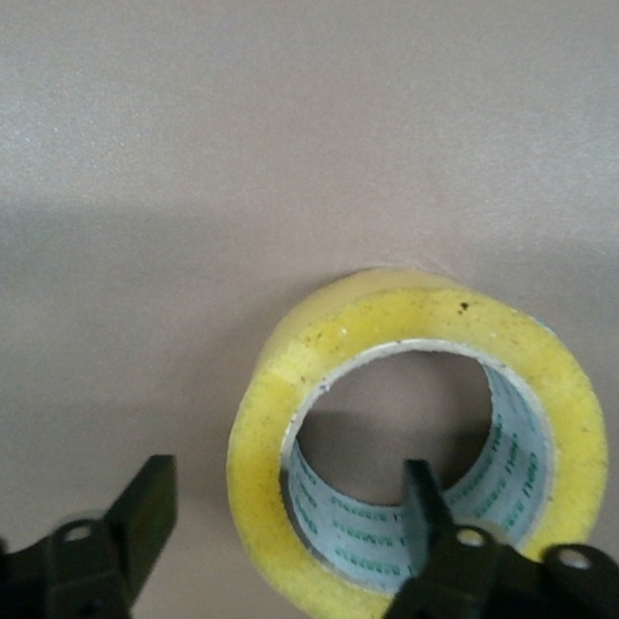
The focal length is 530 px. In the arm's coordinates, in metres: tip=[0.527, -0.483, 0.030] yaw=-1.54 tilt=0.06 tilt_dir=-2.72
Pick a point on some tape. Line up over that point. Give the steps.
Tape: pixel (331, 550)
Where the gripper would land: (288, 498)
Error right in the picture ≈ 0.013 m
Error up in the picture ≈ -0.012 m
Picture right, in the arm's axes = (cos(yaw), sin(yaw)) = (cos(-1.54), sin(-1.54)) = (0.031, -1.000)
Picture up, in the arm's axes = (-sin(yaw), cos(yaw)) = (1.000, 0.031)
Move = error right · picture right + error up · picture up = 0.013 · (0.031, -1.000) + (-0.012) · (1.000, 0.031) = (-0.012, -0.013) m
Goal = tip + move = (0.527, -0.483) + (-0.012, -0.013) = (0.515, -0.496) m
Distance to move = √((-0.012)² + (-0.013)²) = 0.018 m
Lined up before the move (within 0.02 m)? 0.018 < 0.02, so yes
